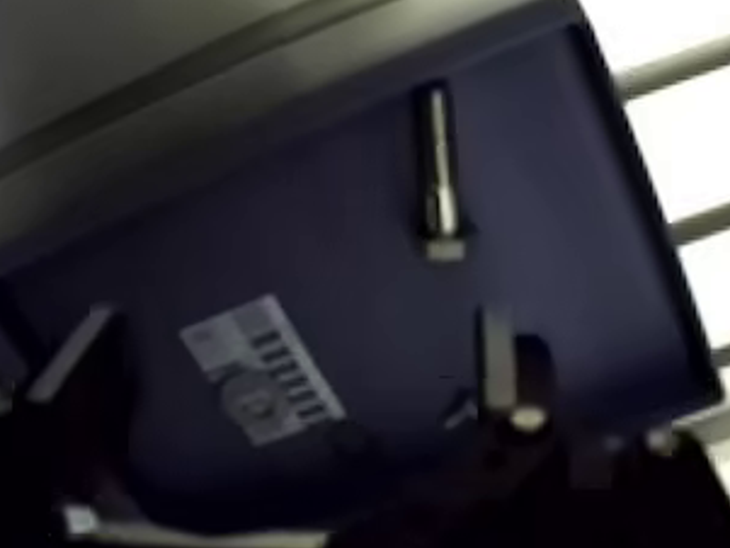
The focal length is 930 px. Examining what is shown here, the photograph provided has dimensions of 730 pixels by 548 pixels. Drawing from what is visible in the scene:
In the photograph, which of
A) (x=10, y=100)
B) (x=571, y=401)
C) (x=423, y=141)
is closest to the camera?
(x=423, y=141)

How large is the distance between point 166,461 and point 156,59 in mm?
144

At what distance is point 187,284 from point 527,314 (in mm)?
104

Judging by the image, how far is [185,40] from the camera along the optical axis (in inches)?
9.90

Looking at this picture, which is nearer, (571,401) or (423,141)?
(423,141)

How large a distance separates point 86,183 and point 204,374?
0.073 meters

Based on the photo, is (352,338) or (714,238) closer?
(714,238)

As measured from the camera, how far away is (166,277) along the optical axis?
0.933ft

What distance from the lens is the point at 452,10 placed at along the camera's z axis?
9.52 inches

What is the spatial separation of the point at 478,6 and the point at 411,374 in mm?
116

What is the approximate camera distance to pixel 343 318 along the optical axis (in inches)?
11.20

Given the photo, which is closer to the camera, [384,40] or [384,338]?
[384,40]

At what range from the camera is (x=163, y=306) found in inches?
11.38

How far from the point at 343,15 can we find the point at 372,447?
0.464 ft

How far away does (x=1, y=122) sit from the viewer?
0.885 ft

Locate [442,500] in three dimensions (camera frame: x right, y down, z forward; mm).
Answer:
(9, 27, 107)

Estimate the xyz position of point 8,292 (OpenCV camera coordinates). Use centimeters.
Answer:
(-11.8, 0.7, 29.1)

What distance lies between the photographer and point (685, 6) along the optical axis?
0.232m

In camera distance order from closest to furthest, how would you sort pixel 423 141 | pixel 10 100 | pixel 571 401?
pixel 423 141 < pixel 10 100 < pixel 571 401

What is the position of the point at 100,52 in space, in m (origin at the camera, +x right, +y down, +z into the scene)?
(-0.077, -0.063, 0.256)

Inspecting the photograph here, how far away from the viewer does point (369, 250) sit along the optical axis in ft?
0.894

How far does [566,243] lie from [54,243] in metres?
0.147

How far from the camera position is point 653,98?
247mm
